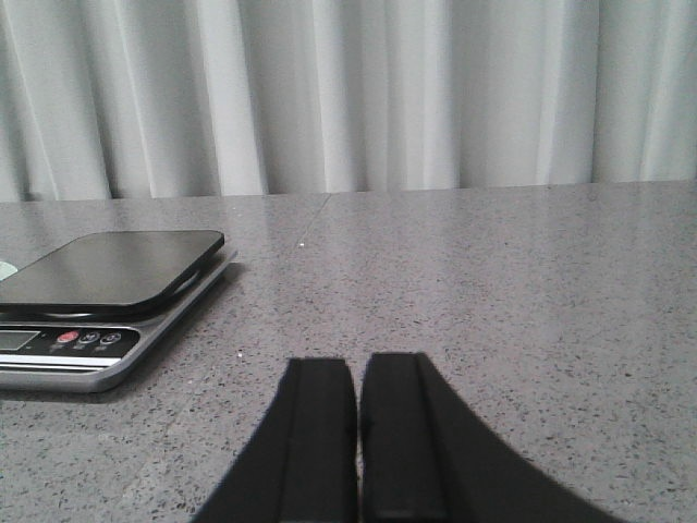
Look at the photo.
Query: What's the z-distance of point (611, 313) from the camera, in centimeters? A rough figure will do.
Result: 36 centimeters
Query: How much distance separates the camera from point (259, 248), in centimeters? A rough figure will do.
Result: 53 centimeters
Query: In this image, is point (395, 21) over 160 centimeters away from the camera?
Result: No
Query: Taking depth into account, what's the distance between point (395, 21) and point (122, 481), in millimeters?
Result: 584 millimeters
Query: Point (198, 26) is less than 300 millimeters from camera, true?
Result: No
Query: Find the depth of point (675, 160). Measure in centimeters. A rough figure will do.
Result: 65 centimeters
